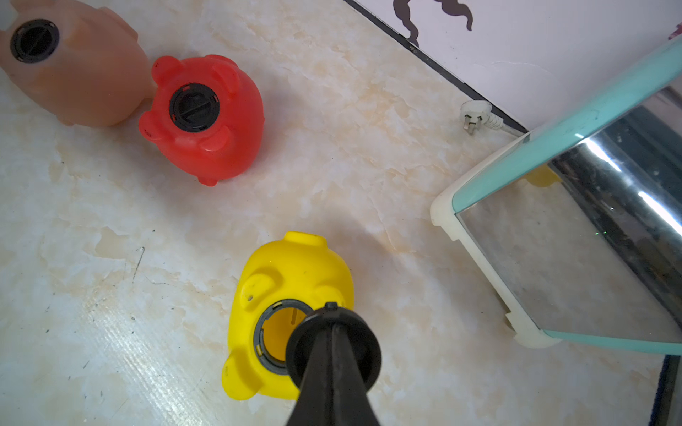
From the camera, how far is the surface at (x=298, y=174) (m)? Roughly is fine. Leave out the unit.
0.31
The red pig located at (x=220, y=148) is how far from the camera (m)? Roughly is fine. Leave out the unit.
0.21
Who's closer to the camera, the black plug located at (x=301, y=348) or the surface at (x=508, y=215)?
black plug located at (x=301, y=348)
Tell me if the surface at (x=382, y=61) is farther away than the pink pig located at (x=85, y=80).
yes
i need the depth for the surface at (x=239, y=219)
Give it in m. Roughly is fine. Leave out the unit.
0.28
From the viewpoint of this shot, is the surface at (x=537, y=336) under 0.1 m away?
no
